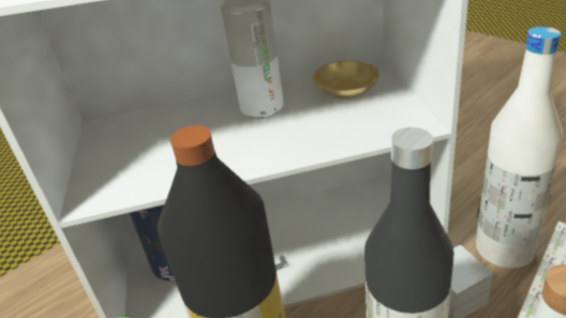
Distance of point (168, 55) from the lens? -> 61.6 centimetres.
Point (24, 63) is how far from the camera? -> 48.6 centimetres.
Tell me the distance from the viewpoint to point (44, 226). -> 219.9 centimetres.
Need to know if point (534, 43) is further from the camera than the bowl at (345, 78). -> No.
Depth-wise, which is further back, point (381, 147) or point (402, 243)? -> Point (381, 147).
